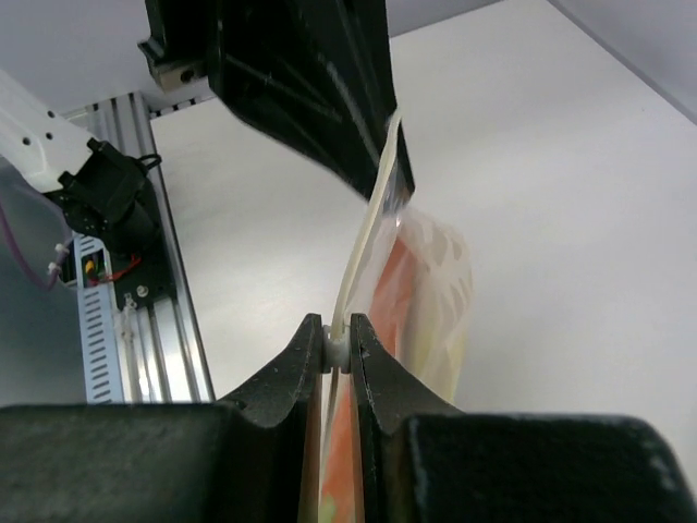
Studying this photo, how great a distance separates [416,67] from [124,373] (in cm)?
60.4

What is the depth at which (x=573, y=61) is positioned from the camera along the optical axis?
659 mm

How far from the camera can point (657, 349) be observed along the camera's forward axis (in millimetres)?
435

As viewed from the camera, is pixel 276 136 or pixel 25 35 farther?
pixel 25 35

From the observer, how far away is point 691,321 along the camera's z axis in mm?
446

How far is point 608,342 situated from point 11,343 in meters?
0.676

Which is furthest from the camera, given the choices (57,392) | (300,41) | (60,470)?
(57,392)

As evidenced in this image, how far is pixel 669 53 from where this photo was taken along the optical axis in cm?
59.6

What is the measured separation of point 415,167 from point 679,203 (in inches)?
12.83

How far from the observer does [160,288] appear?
20.31 inches

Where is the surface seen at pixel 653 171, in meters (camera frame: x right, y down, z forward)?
(0.394, -0.121, 0.544)

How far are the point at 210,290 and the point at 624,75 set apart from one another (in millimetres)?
673

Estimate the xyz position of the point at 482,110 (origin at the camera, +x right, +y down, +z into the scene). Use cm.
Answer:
(19.7, -22.6, 62.1)

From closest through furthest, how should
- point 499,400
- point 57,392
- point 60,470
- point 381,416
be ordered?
point 60,470
point 381,416
point 499,400
point 57,392

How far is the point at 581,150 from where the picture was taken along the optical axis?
22.43 inches

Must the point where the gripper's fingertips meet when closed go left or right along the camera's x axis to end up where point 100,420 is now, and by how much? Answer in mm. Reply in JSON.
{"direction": "left", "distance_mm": 16}

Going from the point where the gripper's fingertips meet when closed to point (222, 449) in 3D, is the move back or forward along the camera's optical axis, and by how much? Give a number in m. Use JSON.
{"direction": "back", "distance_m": 0.117}

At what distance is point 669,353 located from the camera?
43.1cm

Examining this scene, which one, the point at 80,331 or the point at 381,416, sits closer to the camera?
the point at 381,416

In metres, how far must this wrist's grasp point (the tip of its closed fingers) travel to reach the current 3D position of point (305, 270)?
0.372

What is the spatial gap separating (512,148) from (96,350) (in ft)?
1.916

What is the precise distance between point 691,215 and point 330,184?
446 millimetres

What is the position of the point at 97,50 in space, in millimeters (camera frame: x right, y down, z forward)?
(-383, -327, 643)

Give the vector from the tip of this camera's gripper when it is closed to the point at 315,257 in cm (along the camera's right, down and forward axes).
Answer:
(-3.7, -2.9, 37.6)

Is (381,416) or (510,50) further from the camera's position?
(510,50)

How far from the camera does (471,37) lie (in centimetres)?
70.8

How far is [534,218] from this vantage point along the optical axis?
52.4 centimetres
